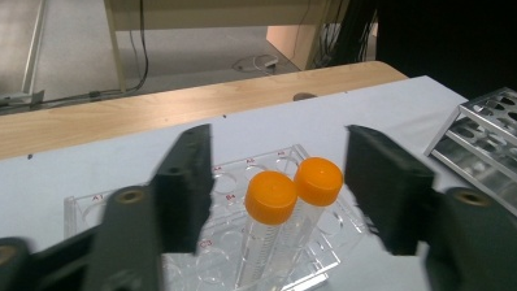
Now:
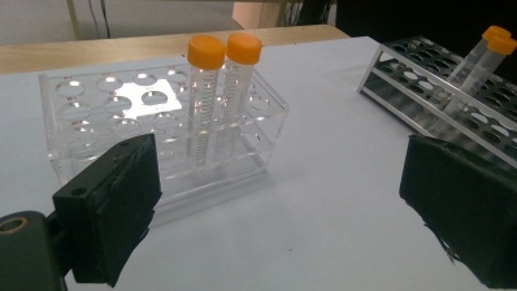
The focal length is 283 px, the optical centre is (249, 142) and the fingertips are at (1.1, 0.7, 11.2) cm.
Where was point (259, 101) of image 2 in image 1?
[329, 224]
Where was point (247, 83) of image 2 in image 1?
[315, 223]
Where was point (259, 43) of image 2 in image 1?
[338, 181]
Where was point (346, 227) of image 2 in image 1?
out of view
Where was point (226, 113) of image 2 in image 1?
[284, 250]
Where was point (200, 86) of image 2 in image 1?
[257, 241]
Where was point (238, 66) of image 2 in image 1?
[308, 208]
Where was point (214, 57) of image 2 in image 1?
[281, 212]
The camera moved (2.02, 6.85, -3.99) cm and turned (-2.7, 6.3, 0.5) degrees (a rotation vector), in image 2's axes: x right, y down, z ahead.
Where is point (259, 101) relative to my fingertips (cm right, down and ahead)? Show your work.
Match in image 1: (329, 224)
Lens distortion: small
Corrected for the turn = (329, 224) rotated by (2.7, -6.3, -0.5) degrees = (296, 207)
Shift in y = 207 − 101 = 106 px
Pixels from centre = 207 − 142 = 65 px
Depth = (focal length × move down − pixels from centre × move ahead) / shift = (283 × 6.85 − 65 × (-3.99)) / 106 = (1938.55 − (-259.35)) / 106 = 2197.9 / 106 = 20.7 cm
Right of the camera = (x − centre x) × depth / focal length = (259 − 249) × 20.7 / 283 = 0.7 cm
Down from the camera = (y − centre y) × depth / focal length = (101 − 142) × 20.7 / 283 = -3.0 cm
Offset = (right, down, depth) − fingertips = (0.7, -3.0, 20.7) − (1.1, 0.7, 11.2) = (-0.4, -3.7, 9.5) cm
If I closed now, would that point be between the fingertips? no
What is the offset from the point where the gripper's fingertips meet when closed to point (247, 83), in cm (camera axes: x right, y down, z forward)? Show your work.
Match in image 1: (315, 223)
Lens distortion: small
Corrected for the turn = (315, 223) rotated by (2.7, -6.3, -0.5) degrees = (283, 207)
Shift in y = 207 − 83 = 124 px
Pixels from centre = 207 − 142 = 65 px
Depth = (focal length × move down − pixels from centre × move ahead) / shift = (283 × 6.85 − 65 × (-3.99)) / 124 = (1938.55 − (-259.35)) / 124 = 2197.9 / 124 = 17.7 cm
Right of the camera = (x − centre x) × depth / focal length = (247 − 249) × 17.7 / 283 = -0.1 cm
Down from the camera = (y − centre y) × depth / focal length = (83 − 142) × 17.7 / 283 = -3.7 cm
Offset = (right, down, depth) − fingertips = (-0.1, -3.7, 17.7) − (1.1, 0.7, 11.2) = (-1.2, -4.4, 6.5) cm
If I closed now, would that point be between the fingertips? no
